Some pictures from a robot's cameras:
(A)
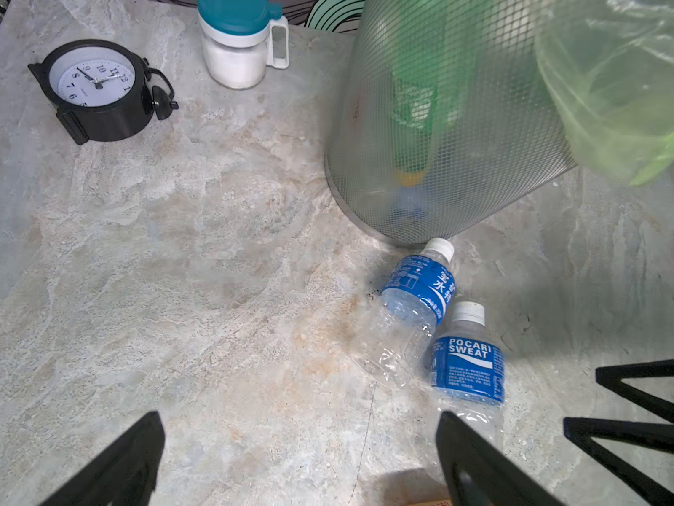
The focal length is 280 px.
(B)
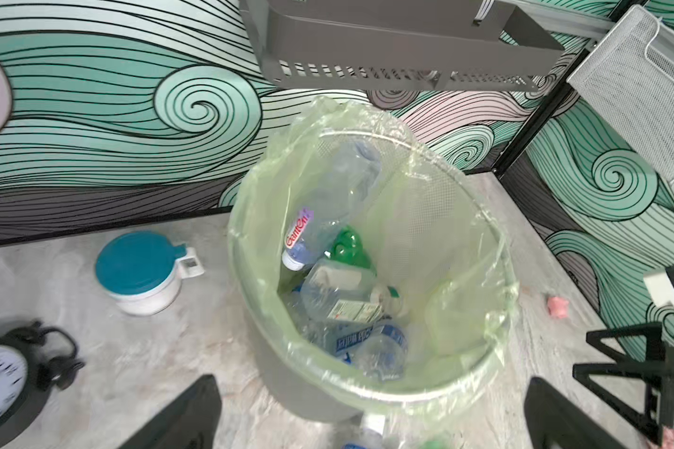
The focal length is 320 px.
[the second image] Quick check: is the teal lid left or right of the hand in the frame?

Left.

